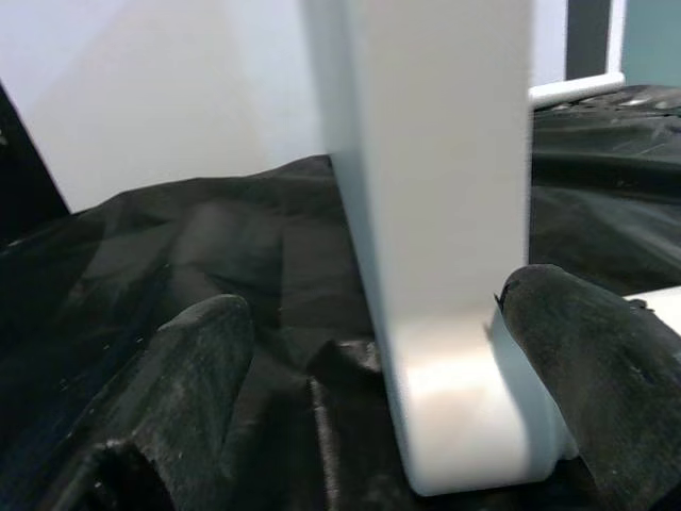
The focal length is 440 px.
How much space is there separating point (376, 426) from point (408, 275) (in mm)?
69

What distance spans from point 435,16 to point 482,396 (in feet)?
0.31

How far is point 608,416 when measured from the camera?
0.226ft

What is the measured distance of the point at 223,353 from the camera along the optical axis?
8.5cm

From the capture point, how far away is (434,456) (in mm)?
119

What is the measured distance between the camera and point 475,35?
94 millimetres

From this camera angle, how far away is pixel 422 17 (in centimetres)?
9.2

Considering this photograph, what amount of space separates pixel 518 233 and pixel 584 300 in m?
0.04

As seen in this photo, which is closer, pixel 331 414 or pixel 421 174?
pixel 421 174

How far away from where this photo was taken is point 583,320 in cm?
7.5

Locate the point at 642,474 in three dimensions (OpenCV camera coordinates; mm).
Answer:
(43, 32, 62)

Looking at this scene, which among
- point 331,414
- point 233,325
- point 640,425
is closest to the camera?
point 640,425

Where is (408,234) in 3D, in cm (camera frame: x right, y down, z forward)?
(1.7, -0.5, 11.6)

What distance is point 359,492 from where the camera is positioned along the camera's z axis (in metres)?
0.14

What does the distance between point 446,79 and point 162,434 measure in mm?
90

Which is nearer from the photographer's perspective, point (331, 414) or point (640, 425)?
point (640, 425)

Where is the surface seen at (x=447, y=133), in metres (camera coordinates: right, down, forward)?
(0.025, -0.029, 0.104)

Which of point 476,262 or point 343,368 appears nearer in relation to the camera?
point 476,262

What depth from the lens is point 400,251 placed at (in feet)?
0.39

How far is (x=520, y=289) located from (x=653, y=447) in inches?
1.67

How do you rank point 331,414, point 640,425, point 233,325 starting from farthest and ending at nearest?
point 331,414, point 233,325, point 640,425

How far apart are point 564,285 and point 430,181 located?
4.1cm

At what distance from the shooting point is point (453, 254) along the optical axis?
0.388 ft
